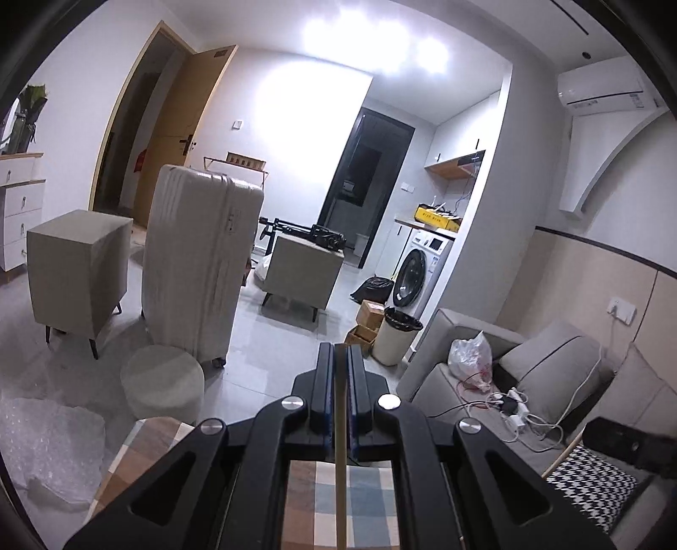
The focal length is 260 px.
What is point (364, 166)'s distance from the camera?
319.3 centimetres

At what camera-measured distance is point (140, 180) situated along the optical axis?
2.074 m

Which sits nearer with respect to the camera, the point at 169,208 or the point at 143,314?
the point at 169,208

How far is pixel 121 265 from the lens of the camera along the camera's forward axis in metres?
0.807

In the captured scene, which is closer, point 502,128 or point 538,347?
point 538,347

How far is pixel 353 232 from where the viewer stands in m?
3.689

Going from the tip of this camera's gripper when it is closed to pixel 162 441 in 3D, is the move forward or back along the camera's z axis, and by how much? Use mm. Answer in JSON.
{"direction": "forward", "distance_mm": 162}

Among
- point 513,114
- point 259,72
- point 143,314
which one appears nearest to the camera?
point 143,314

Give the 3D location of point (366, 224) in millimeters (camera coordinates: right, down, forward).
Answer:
(396, -912, 3594)

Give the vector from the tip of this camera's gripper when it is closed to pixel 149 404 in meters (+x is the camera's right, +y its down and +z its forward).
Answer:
(-0.479, 0.260, 0.355)

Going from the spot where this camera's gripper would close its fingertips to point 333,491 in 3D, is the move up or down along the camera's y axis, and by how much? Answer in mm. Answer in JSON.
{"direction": "down", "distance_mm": 301}

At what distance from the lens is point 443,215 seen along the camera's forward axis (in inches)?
73.99

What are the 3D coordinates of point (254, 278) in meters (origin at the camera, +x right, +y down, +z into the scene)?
(-0.658, -0.083, 1.996)

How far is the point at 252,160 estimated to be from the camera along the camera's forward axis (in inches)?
81.23

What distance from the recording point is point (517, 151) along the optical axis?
47.67 inches

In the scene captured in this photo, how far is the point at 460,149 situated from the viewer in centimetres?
204.3

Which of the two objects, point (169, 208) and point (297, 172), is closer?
point (169, 208)

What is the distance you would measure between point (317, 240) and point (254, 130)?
1.616 meters

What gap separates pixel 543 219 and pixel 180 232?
200.8cm

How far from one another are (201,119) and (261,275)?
62.97 inches

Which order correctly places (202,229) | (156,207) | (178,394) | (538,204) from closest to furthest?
(178,394)
(202,229)
(156,207)
(538,204)

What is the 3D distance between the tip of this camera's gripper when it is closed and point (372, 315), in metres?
1.632

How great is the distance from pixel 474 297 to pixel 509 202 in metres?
0.661

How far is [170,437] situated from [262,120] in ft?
9.050

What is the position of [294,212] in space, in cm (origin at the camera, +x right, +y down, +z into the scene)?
(-44.5, -77.2, 254.8)

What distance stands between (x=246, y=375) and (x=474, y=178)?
2590mm

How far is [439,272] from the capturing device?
160.8 centimetres
